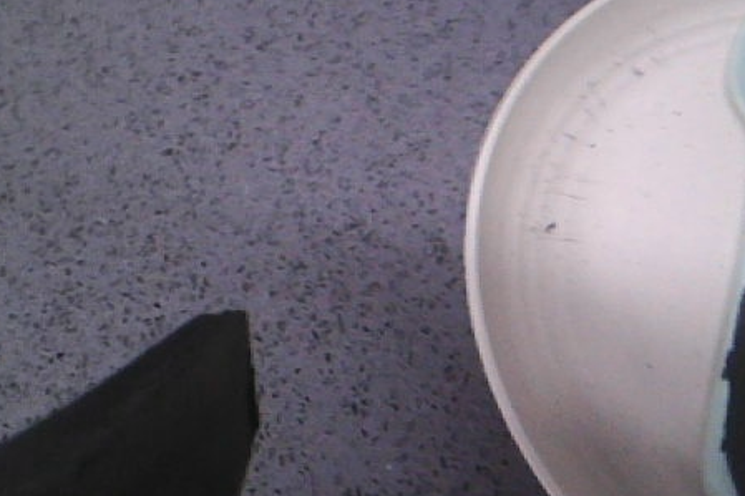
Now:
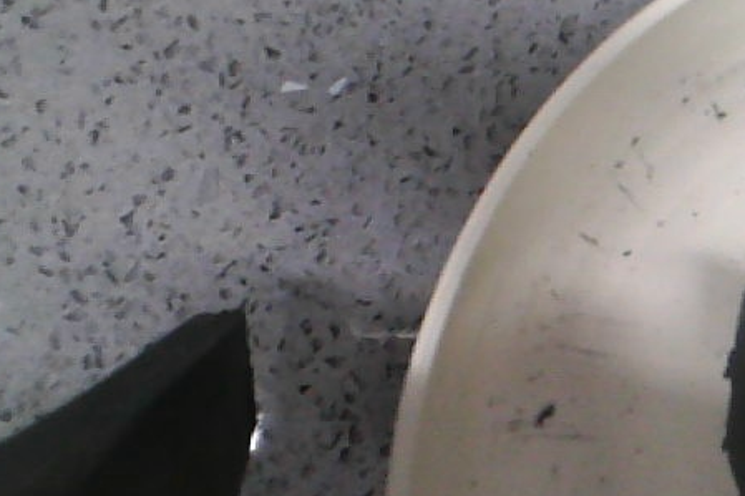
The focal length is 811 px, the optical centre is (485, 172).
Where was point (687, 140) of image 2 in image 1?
[621, 85]
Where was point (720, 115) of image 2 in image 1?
[639, 73]
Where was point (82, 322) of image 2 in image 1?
[299, 195]
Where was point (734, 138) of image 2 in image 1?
[647, 84]
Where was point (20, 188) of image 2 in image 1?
[265, 131]
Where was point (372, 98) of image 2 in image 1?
[450, 79]
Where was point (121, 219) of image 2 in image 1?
[319, 144]
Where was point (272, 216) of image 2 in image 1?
[399, 139]
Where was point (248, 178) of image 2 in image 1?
[385, 121]
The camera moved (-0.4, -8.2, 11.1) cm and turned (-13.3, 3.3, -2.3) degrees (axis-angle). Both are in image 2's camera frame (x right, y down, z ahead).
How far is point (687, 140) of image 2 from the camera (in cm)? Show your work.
In image 1: (621, 85)
Lens distortion: small
Corrected for the turn = (621, 85) rotated by (13.3, -3.3, 2.3) degrees = (587, -107)
Parallax in y = -107 - 140 = -247 px
Pixels from centre = -107 - 172 = -279 px
Depth = (focal length * move down - pixels from centre * move ahead) / parallax = (811 * (-8.2) - (-279) * 11.1) / (-247) = (-6650.2 - (-3096.9)) / (-247) = -3553.3 / (-247) = 14.4 cm
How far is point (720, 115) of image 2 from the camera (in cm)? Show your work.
In image 1: (639, 73)
Lens distortion: small
Corrected for the turn = (639, 73) rotated by (13.3, -3.3, 2.3) degrees = (606, -120)
Parallax in y = -120 - 115 = -235 px
Pixels from centre = -120 - 172 = -292 px
Depth = (focal length * move down - pixels from centre * move ahead) / parallax = (811 * (-8.2) - (-292) * 11.1) / (-235) = (-6650.2 - (-3241.2)) / (-235) = -3409 / (-235) = 14.5 cm
